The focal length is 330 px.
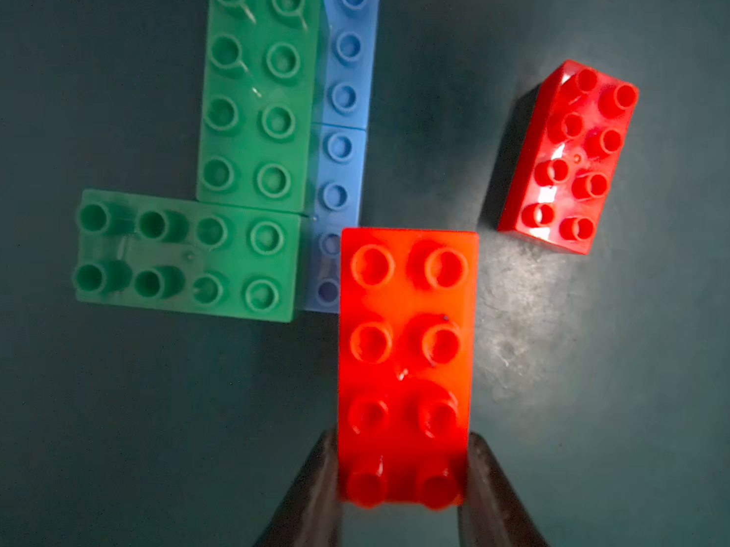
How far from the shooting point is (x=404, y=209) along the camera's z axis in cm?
13.8

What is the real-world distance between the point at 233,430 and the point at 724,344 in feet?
0.746

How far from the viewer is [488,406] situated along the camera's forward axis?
14.3 centimetres

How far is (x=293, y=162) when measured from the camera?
0.328ft

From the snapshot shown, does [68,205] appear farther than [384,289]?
Yes

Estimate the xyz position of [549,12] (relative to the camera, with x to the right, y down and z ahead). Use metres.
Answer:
(0.079, -0.104, 0.130)

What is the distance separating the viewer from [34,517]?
151 millimetres

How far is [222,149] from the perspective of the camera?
0.100 metres

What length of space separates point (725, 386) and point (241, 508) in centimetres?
22.9

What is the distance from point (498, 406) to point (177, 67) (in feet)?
0.608

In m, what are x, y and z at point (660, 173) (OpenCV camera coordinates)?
(0.134, -0.043, 0.133)

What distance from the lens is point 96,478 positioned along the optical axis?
0.488ft

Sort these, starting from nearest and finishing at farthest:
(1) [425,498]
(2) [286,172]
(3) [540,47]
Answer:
(1) [425,498] < (2) [286,172] < (3) [540,47]

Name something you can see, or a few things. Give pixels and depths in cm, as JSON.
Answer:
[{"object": "held red brick", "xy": [406, 347], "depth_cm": 7.6}]

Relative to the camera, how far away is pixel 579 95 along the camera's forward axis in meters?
0.114

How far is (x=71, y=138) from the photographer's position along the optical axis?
0.459 feet

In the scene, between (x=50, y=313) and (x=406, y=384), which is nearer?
(x=406, y=384)

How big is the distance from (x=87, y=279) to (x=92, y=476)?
0.094 m
